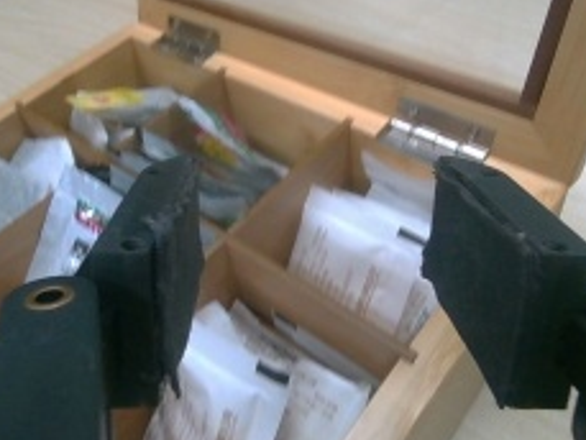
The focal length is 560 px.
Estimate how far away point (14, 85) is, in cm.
41.3
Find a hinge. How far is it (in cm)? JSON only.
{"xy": [426, 131], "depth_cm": 20.6}
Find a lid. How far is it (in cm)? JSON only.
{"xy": [377, 24], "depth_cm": 22.1}
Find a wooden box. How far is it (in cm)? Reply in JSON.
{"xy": [408, 75], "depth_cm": 20.7}
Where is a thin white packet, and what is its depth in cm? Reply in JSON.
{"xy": [83, 205], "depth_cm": 20.6}
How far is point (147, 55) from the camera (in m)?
0.289
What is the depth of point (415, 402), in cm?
13.7
